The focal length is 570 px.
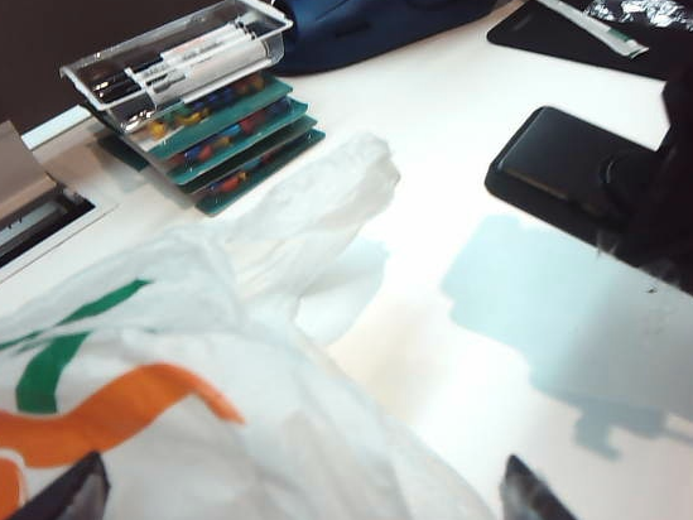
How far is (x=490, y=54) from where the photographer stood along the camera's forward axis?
0.55 metres

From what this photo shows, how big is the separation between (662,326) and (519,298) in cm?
7.6

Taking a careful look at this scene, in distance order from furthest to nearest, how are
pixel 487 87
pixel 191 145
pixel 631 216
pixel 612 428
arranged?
pixel 487 87 → pixel 191 145 → pixel 612 428 → pixel 631 216

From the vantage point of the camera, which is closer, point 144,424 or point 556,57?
point 144,424

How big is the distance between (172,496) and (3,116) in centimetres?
51.9

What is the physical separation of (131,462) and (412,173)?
1.184 ft

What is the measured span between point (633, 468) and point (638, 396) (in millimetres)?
39

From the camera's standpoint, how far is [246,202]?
44.9 centimetres

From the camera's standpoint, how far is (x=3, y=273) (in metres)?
0.43

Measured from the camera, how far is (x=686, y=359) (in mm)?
299

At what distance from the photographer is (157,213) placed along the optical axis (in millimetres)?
456

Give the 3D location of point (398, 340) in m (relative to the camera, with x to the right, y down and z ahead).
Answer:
(0.030, 0.047, 0.336)

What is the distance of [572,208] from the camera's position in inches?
9.25

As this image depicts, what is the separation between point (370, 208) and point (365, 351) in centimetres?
9.0

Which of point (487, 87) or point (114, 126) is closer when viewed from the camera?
point (114, 126)

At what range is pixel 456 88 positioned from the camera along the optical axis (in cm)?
51.5

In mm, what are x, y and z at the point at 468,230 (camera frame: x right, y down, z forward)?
(84, -20, 389)

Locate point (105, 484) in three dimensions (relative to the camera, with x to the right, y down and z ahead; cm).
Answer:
(-4.0, 3.7, 9.7)

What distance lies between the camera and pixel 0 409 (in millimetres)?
118

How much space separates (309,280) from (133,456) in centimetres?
26.9

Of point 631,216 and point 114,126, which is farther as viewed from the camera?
point 114,126

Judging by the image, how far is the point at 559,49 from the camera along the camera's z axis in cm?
52.9

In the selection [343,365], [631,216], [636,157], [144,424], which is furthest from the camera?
[343,365]
